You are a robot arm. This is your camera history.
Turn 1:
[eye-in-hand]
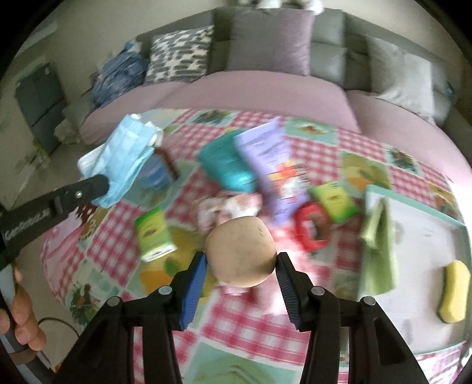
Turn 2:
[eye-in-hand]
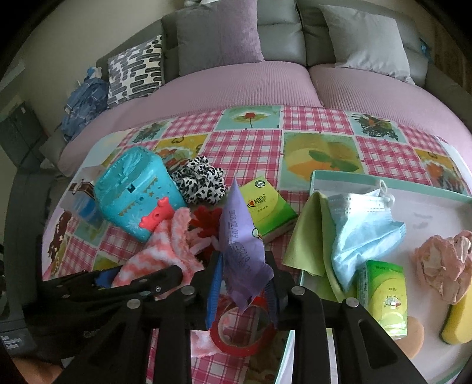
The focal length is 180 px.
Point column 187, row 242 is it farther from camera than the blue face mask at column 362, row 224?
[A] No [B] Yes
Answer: [B] Yes
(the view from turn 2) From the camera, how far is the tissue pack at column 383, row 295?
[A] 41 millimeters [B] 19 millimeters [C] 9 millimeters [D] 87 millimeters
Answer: [D] 87 millimeters
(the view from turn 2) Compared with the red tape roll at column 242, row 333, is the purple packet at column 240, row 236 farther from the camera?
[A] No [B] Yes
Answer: [A] No
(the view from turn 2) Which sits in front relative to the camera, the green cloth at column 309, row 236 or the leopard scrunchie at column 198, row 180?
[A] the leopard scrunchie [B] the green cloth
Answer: [B] the green cloth
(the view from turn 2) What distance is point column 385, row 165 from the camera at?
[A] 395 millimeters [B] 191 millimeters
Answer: [B] 191 millimeters
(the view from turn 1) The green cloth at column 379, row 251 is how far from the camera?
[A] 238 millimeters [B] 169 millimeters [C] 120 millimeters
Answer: [B] 169 millimeters
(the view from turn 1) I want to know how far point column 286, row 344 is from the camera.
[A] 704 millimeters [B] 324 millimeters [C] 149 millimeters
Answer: [C] 149 millimeters
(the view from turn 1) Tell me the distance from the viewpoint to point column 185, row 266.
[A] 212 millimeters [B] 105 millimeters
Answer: [A] 212 millimeters
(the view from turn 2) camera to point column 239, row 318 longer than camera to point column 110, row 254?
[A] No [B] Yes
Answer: [A] No
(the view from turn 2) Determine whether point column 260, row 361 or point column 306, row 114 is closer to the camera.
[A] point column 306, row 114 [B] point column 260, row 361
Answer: [B] point column 260, row 361
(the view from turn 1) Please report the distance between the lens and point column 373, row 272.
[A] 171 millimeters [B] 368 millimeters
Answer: [A] 171 millimeters
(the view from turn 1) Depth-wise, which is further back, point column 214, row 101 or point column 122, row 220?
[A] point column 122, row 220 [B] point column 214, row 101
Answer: [B] point column 214, row 101
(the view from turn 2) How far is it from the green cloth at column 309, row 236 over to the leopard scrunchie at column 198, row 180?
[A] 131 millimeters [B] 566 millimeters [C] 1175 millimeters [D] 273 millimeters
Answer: [A] 131 millimeters
